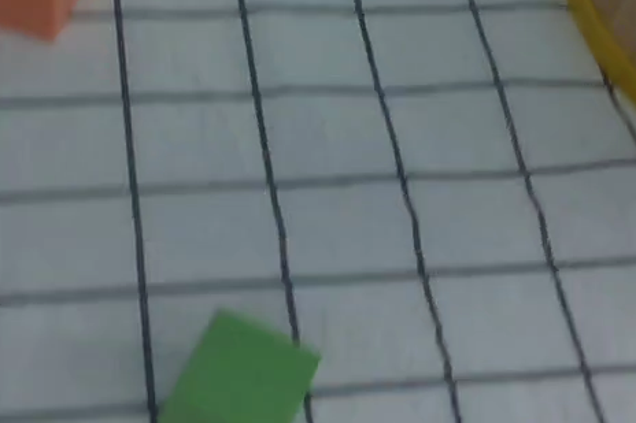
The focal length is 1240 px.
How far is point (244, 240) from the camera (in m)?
0.435
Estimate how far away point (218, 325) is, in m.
0.383
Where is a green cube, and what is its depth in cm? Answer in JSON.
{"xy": [237, 394], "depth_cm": 36.6}
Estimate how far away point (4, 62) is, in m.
0.464
